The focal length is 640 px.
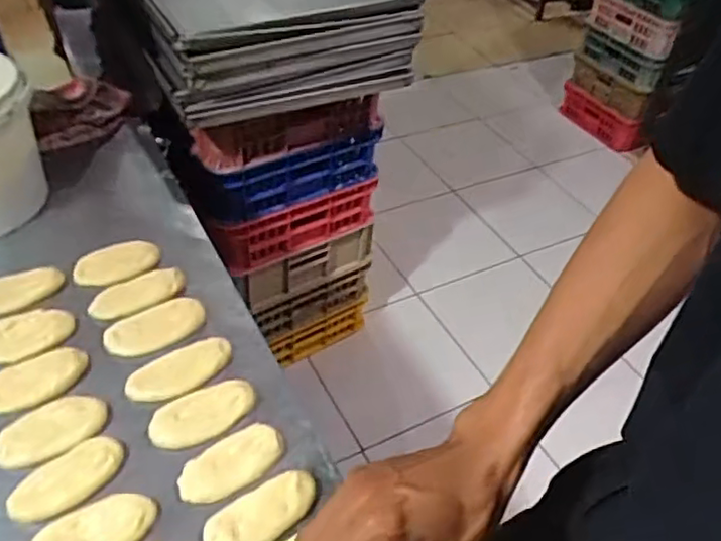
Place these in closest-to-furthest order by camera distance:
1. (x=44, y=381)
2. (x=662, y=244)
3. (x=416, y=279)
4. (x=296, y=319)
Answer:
(x=662, y=244)
(x=44, y=381)
(x=296, y=319)
(x=416, y=279)

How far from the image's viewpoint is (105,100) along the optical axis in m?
1.016

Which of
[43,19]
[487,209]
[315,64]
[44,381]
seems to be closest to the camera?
[44,381]

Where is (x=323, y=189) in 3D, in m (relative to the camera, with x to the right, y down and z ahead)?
(-0.080, -0.176, 1.394)

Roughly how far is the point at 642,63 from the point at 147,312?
2.382m

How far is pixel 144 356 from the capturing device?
27.37 inches

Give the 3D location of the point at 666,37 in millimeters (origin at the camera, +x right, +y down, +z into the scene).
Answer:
(1122, -853, 2287)

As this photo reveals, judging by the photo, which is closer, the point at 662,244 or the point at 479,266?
the point at 662,244

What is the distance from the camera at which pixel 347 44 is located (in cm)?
111.6

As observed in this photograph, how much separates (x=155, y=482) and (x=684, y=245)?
19.37 inches

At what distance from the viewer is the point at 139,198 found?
0.909 meters

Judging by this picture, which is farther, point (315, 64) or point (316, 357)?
point (316, 357)

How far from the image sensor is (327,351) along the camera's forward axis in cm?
172.3

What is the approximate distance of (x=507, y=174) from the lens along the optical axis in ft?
8.094

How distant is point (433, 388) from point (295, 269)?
0.498m

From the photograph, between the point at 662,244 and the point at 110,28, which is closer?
the point at 662,244

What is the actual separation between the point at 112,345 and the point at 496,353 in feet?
4.342

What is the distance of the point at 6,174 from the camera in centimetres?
78.0

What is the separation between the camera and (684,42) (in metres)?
2.271

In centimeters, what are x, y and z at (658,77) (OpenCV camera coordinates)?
(115.7, -74.8, 241.5)

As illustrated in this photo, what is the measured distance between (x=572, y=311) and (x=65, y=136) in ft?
2.715

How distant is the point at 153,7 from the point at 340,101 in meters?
0.352

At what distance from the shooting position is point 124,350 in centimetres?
69.7
